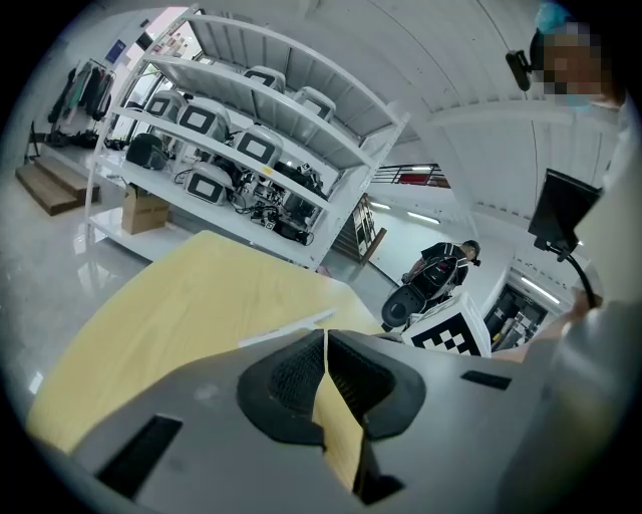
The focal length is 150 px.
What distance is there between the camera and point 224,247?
38.7 cm

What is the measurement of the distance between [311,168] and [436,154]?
75.54 inches

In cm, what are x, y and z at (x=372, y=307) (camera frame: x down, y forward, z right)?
(85.7, 236.0, 80.6)

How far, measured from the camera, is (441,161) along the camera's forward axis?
5.412 feet

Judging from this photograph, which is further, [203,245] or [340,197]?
[340,197]

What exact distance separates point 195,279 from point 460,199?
11.422 feet

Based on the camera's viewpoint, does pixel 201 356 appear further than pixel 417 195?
No

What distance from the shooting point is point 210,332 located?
0.165 metres

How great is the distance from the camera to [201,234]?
1.215 ft

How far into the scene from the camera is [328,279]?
0.599 meters

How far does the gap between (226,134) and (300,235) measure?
0.968 metres

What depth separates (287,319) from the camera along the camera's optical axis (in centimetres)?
27.8

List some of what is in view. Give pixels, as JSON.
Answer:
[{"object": "squeegee", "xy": [283, 330]}]

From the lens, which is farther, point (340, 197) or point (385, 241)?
point (385, 241)

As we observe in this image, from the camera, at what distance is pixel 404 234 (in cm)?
449.7

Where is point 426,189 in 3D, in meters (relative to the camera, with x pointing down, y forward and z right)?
(-1.676, 3.206, 2.591)

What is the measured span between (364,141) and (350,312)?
5.428 ft

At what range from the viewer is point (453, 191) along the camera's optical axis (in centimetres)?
202.4
